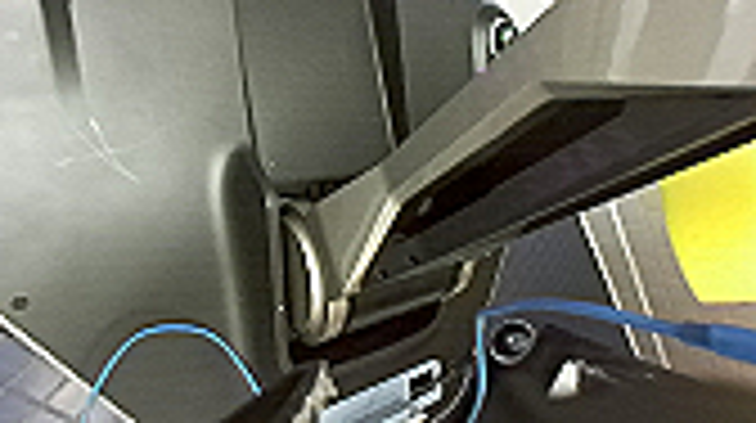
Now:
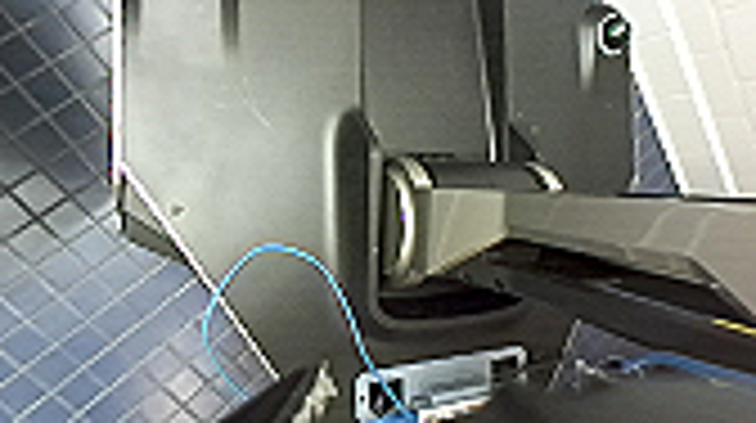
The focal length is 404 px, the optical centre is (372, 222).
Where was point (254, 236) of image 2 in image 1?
[131, 318]
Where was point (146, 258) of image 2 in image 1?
out of view
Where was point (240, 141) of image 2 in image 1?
[98, 204]
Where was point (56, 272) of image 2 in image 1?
out of view
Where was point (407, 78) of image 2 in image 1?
[299, 99]
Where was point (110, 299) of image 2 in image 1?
out of view
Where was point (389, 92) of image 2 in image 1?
[280, 117]
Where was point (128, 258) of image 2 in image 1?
out of view
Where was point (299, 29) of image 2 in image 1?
[161, 54]
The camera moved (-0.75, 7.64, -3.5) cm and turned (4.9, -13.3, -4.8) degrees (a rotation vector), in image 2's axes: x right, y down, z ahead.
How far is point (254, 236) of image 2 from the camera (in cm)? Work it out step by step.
Match in image 1: (131, 318)
Lens distortion: small
Without the rotation = (131, 318) rotated by (-4.9, 13.3, 4.8) degrees = (233, 328)
Parallax in y = 328 − 236 = 92 px
Pixels from centre = 328 − 222 = 106 px
Depth = (focal length × move down − pixels from centre × move ahead) / parallax = (404 × 7.64 − 106 × (-3.5)) / 92 = (3086.56 − (-371)) / 92 = 3457.56 / 92 = 37.6 cm
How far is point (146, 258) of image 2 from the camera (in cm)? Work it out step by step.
Match in image 1: out of view, so can't triangulate
Estimated depth ≈ 66.0 cm
